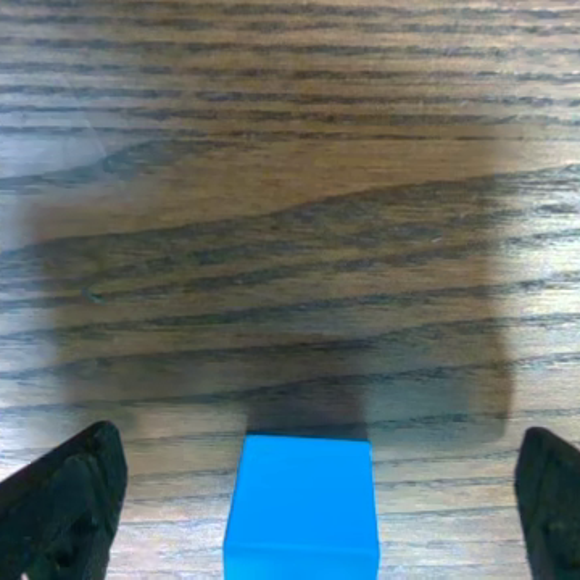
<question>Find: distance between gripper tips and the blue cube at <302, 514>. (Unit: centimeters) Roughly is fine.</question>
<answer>1cm.</answer>
